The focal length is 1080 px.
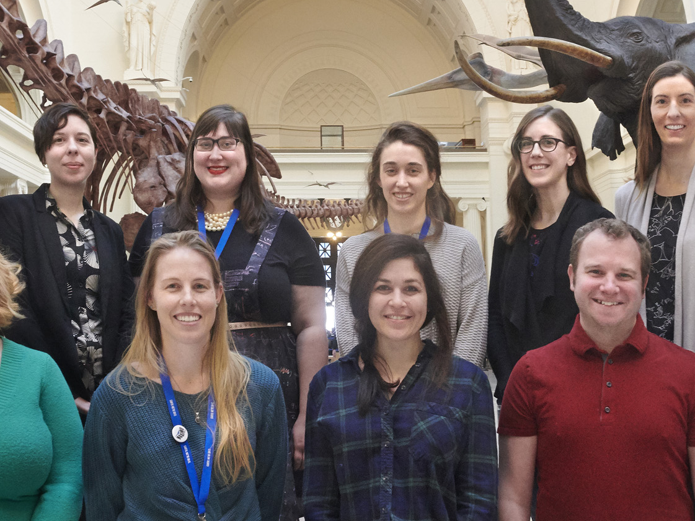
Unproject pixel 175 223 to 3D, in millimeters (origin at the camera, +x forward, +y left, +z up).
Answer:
(3496, 555, 123)

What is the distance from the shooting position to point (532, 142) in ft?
11.2

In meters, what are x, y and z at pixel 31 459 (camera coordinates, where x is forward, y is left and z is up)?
(2.70, 0.77, -0.48)

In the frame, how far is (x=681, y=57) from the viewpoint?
6382 mm

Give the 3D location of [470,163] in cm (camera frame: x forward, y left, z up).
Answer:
(2719, -313, 250)

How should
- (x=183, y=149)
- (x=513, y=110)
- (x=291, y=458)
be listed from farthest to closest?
(x=513, y=110)
(x=183, y=149)
(x=291, y=458)

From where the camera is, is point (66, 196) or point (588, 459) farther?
point (66, 196)

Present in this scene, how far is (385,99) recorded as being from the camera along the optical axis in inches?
1277

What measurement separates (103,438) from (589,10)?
2358 cm

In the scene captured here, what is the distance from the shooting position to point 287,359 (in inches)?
137

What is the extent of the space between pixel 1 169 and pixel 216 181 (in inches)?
719

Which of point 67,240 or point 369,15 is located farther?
point 369,15

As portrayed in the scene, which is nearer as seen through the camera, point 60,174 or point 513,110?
point 60,174

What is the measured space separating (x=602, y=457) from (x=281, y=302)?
4.03 ft

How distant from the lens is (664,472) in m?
2.59

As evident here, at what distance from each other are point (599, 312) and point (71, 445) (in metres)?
1.38

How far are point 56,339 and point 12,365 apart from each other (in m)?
0.77

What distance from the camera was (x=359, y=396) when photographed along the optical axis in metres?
2.67

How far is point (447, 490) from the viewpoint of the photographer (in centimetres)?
268

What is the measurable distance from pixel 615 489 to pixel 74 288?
1.93 m

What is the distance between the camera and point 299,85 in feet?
107

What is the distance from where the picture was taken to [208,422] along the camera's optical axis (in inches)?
107

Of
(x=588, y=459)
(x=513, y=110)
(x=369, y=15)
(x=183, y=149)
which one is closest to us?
(x=588, y=459)
